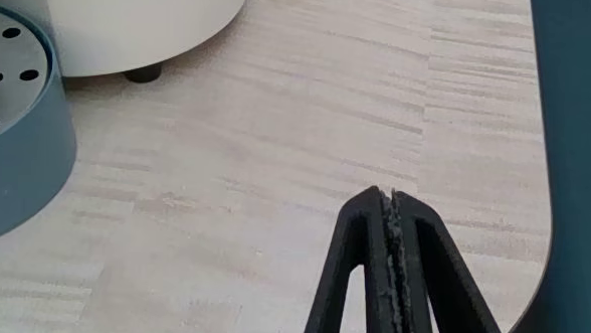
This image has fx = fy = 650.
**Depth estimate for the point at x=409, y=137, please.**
13.4 inches.

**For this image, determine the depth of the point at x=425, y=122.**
13.8 inches.

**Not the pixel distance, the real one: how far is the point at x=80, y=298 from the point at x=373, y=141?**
6.4 inches.

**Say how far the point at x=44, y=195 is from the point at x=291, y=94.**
5.5 inches.

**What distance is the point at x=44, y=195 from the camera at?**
11.5 inches.

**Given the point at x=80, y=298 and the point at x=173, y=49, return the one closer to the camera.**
The point at x=80, y=298.

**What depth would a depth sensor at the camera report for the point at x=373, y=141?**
13.3 inches.

